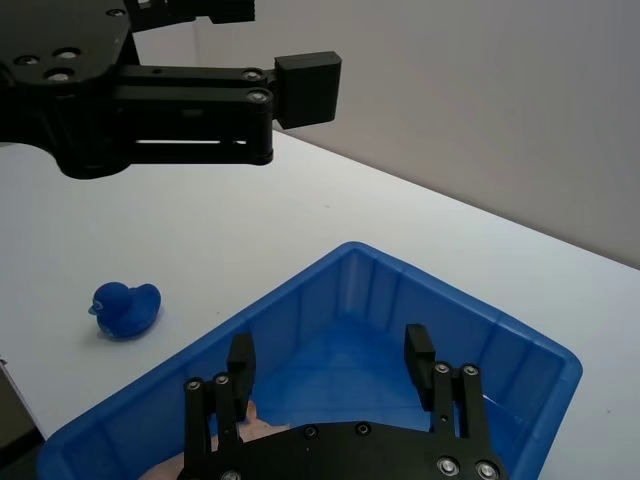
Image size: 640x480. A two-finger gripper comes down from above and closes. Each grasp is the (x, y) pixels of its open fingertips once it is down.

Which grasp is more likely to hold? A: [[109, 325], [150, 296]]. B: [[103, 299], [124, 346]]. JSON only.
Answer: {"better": "B", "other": "too_narrow"}

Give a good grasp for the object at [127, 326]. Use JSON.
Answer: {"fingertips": [[84, 332], [171, 293]]}

